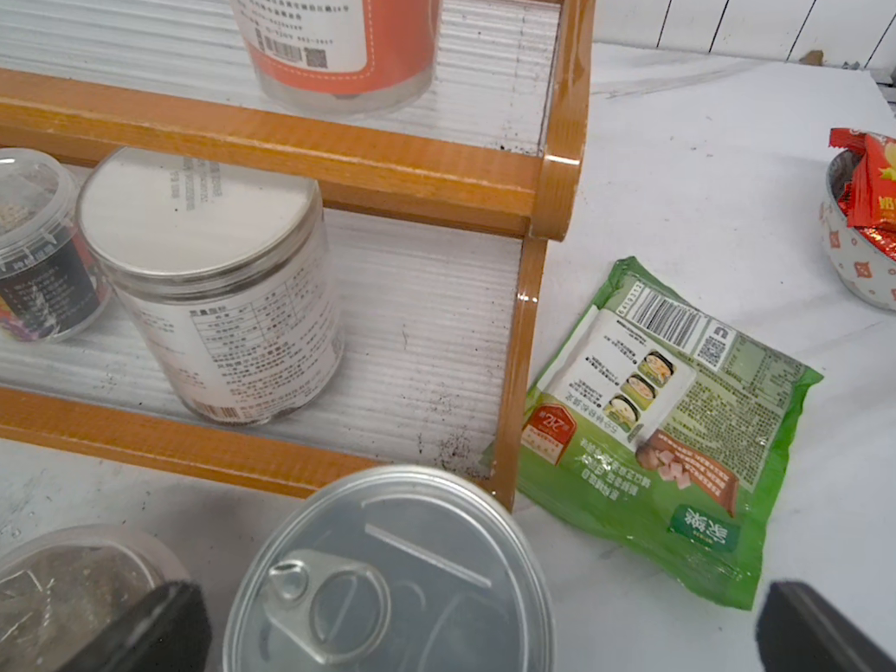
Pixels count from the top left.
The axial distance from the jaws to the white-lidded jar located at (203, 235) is 13.2cm.
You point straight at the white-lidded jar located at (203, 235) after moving 10.4cm left and 0.8cm up.
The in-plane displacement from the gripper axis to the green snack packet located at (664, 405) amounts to 9.0cm right and 10.0cm down.
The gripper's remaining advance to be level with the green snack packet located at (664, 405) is 18.1cm.
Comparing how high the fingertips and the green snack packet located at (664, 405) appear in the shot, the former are lower.
